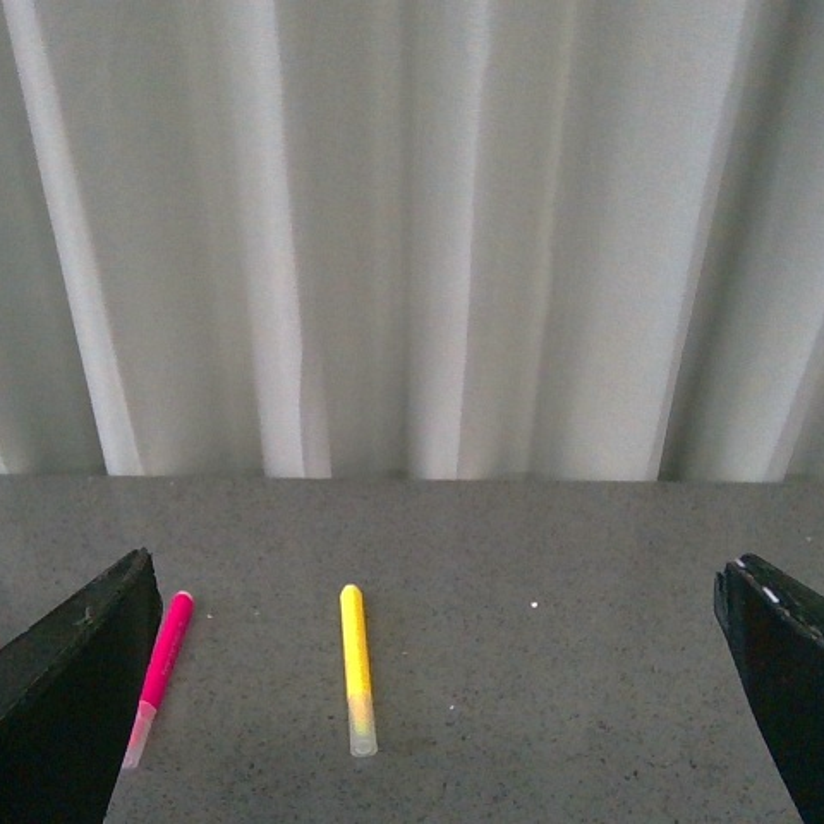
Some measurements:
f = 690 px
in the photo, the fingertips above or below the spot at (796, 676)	above
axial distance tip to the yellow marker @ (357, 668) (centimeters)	22.2
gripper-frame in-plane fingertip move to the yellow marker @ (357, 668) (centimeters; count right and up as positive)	(-1.7, -28.5)
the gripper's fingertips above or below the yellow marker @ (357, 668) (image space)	above
